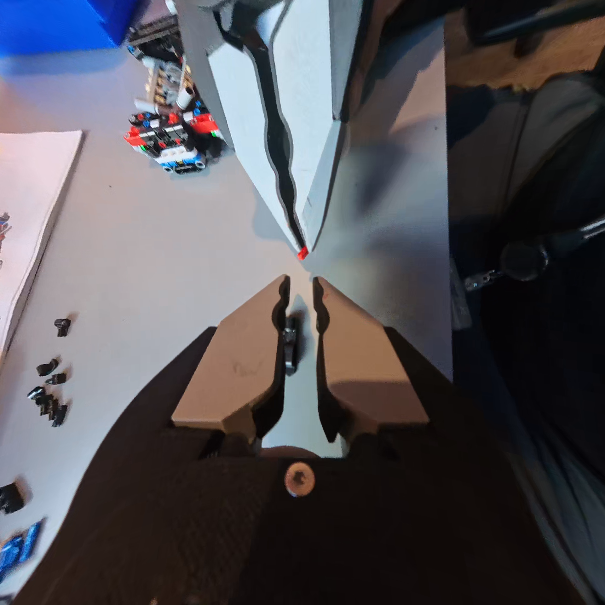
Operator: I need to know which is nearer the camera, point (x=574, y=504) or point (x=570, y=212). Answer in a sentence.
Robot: Comparing how far point (x=574, y=504) and point (x=570, y=212) are from the camera, the nearer is point (x=570, y=212).
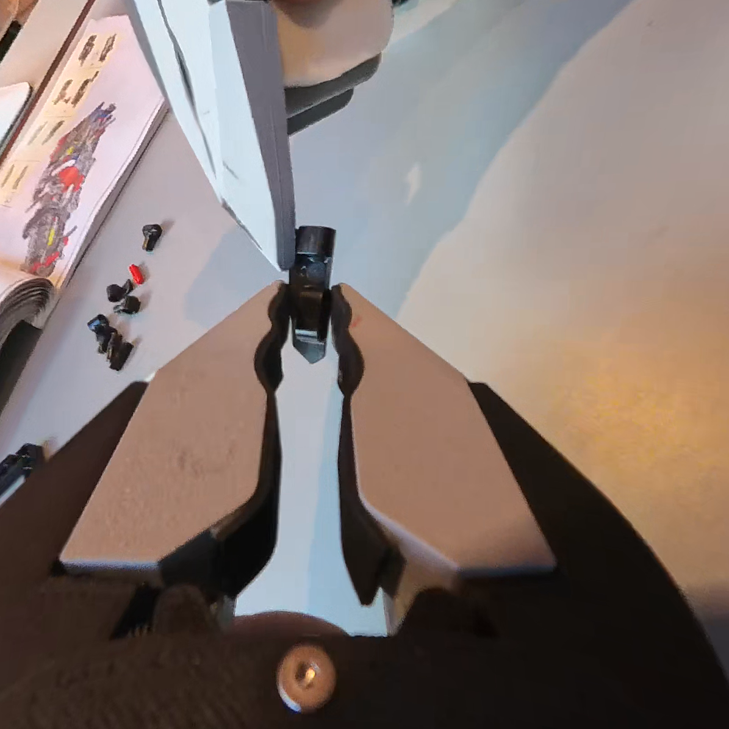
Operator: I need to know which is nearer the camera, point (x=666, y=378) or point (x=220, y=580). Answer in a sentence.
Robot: Comparing how far point (x=666, y=378) and point (x=220, y=580) are from the camera, the nearer is point (x=220, y=580).
